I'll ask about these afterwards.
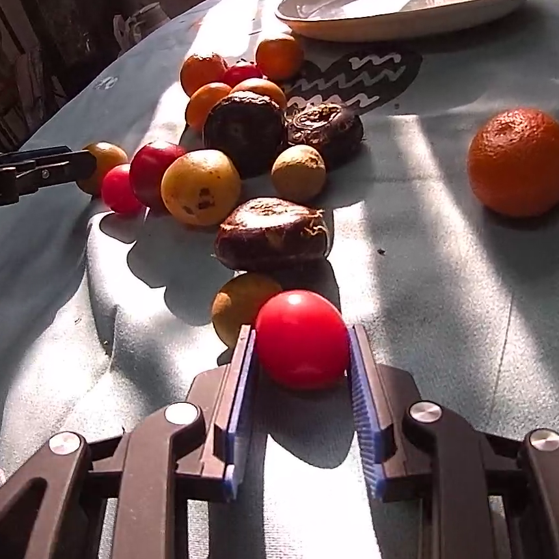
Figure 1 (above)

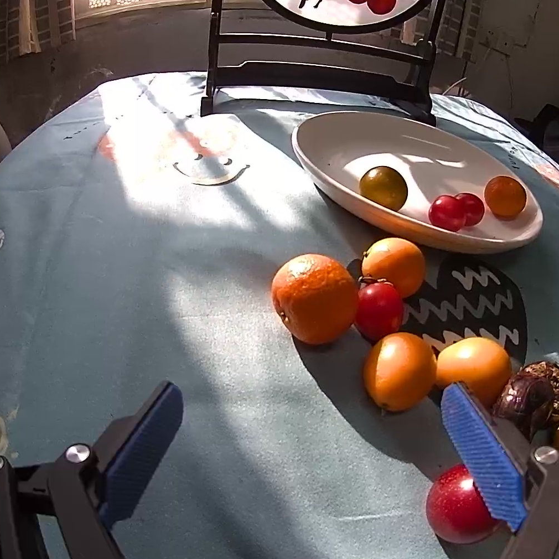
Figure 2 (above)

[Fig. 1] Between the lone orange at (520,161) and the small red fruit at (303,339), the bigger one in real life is the lone orange.
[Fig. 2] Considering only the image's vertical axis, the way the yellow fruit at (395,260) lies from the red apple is up.
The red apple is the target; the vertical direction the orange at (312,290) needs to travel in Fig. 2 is down.
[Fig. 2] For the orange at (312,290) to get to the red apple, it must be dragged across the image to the right.
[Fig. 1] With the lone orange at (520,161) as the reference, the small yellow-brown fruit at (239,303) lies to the left in the picture.
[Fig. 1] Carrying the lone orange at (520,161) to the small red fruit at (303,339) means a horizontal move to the left in the frame.
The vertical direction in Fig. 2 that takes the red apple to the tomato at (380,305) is up.
